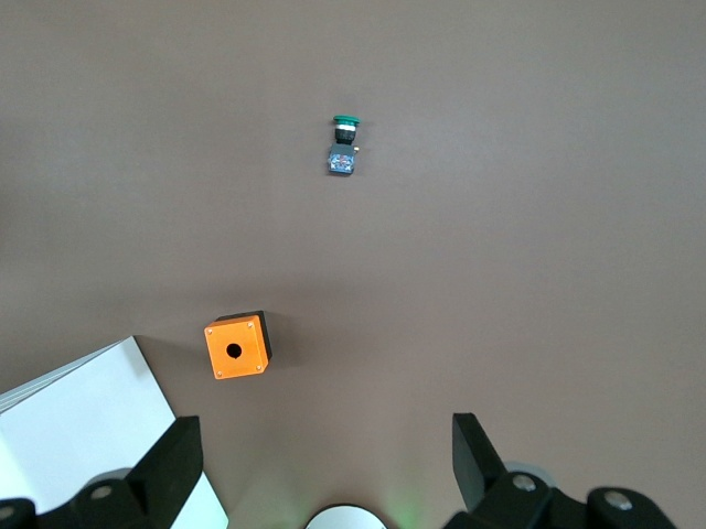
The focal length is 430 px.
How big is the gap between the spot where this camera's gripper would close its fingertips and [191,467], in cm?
5.0

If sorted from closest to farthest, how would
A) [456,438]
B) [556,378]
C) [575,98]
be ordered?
[456,438]
[575,98]
[556,378]

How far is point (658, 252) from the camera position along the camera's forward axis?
0.63 meters

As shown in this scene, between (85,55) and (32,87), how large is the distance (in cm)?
9.2

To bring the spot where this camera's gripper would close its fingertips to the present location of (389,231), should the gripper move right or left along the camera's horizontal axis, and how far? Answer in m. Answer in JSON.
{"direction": "right", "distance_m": 0.062}

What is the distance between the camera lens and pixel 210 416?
2.243 feet

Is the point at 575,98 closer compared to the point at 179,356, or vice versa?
the point at 575,98

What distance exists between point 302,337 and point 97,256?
13.28 inches

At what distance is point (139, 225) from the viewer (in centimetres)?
63.9

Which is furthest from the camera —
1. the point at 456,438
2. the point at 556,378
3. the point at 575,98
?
the point at 556,378

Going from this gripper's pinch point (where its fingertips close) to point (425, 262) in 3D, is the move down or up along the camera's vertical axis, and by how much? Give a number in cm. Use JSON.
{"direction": "up", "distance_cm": 6.5}

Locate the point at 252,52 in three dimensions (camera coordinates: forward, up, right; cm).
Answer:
(60.0, 30.3, -14.6)

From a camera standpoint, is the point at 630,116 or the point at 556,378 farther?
the point at 556,378

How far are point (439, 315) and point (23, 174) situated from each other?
65.9 cm

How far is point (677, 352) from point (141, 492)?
2.550 feet

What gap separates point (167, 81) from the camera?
60.8 centimetres

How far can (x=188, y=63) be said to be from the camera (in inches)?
23.77

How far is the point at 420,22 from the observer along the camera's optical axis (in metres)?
0.59

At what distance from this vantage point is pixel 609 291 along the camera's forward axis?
64.0 centimetres

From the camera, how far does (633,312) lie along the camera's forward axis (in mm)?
645

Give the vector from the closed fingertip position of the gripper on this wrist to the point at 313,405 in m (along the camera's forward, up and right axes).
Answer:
(0.514, -0.161, -0.055)

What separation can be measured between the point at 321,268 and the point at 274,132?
209mm

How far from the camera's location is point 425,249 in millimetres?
637

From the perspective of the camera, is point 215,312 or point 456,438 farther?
point 215,312

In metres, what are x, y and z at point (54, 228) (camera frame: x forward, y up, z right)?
(0.642, 0.057, -0.457)

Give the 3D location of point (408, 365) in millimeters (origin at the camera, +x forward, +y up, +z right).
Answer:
(665, -154, 83)

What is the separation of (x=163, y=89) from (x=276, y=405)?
504 mm
